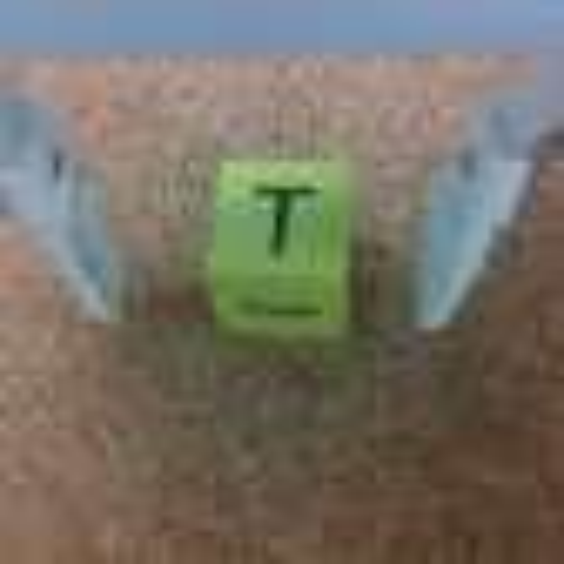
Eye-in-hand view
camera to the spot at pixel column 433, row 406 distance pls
18.3 centimetres
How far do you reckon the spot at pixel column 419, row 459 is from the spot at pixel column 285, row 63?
14.2 centimetres
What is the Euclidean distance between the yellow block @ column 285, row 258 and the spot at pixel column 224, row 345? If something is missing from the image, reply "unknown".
4.0 centimetres
